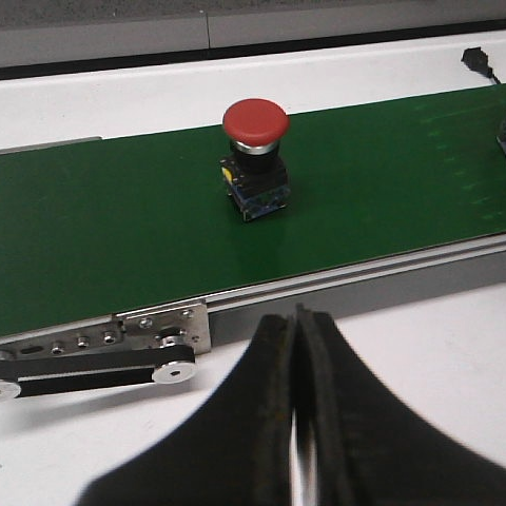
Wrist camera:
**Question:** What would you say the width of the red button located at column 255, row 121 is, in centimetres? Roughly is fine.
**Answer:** Approximately 4 centimetres.

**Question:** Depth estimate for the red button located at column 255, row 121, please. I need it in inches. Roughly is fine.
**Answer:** Maybe 12 inches.

